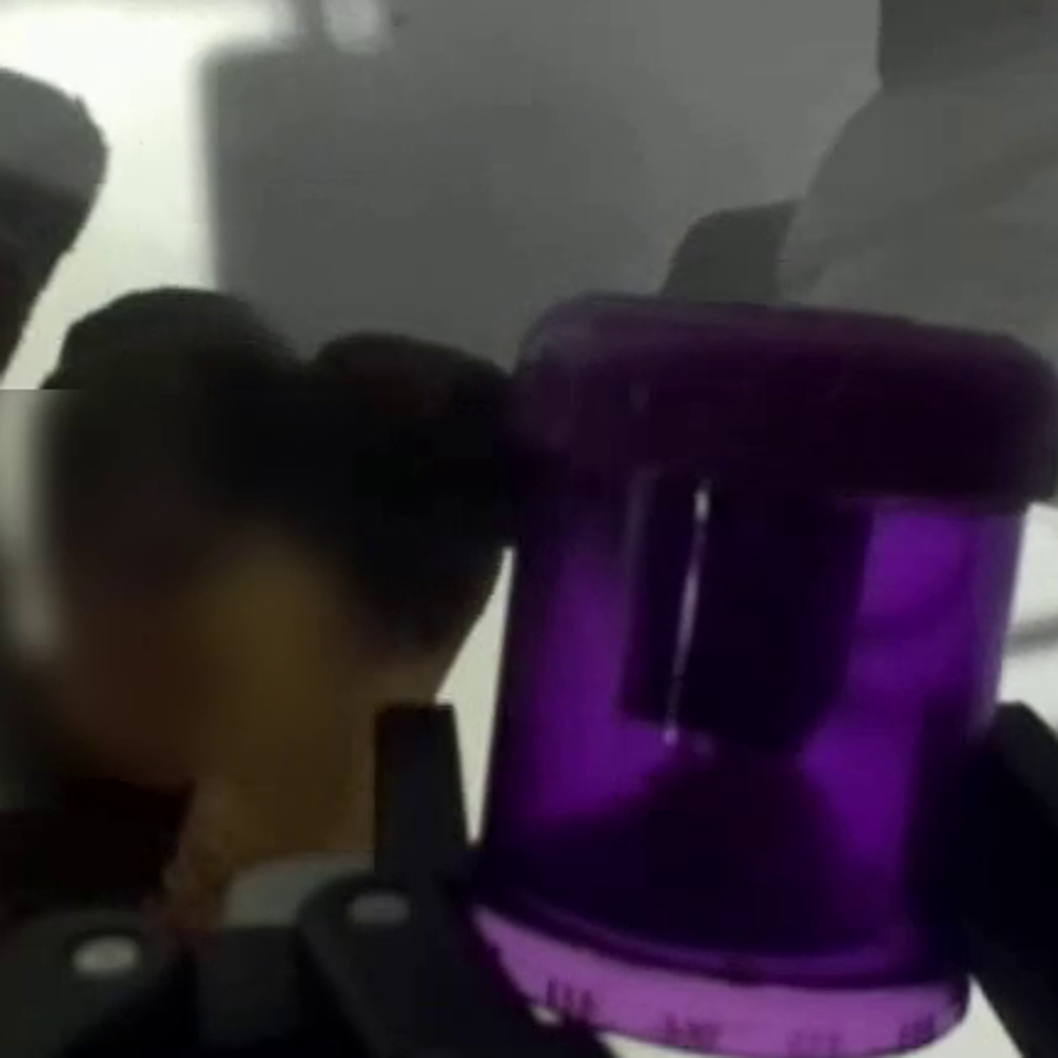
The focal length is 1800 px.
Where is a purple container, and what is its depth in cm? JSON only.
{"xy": [794, 461], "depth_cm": 13.6}
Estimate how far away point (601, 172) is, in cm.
20.9
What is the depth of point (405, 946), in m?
0.12
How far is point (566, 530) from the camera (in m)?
0.14
